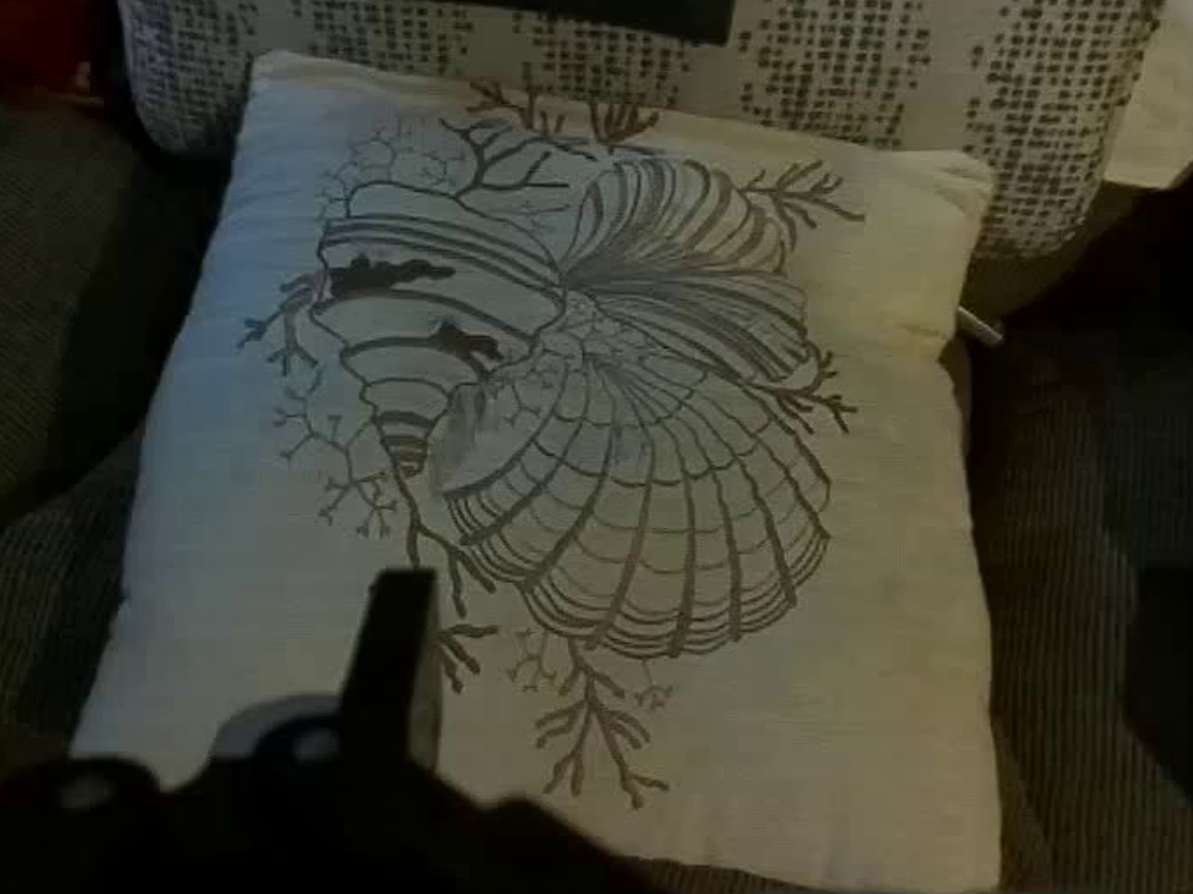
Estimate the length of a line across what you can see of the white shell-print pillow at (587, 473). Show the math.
Physical size ≈ 39.1 cm
Opposite edges: (154, 408), (968, 532)
Apparent size = √((968 − 154)² + (532 − 408)²) = 823 px
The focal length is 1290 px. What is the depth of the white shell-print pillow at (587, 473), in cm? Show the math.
Distance = focal length × physical size / apparent size = 1290 × 39.1 / 823 = 61.3 cm
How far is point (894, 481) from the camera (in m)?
0.62
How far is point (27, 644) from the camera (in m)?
0.63
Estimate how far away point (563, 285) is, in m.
0.64
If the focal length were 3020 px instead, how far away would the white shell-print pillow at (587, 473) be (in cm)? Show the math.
Distance = focal length × physical size / apparent size = 3020 × 39.1 / 823 = 143.5 cm
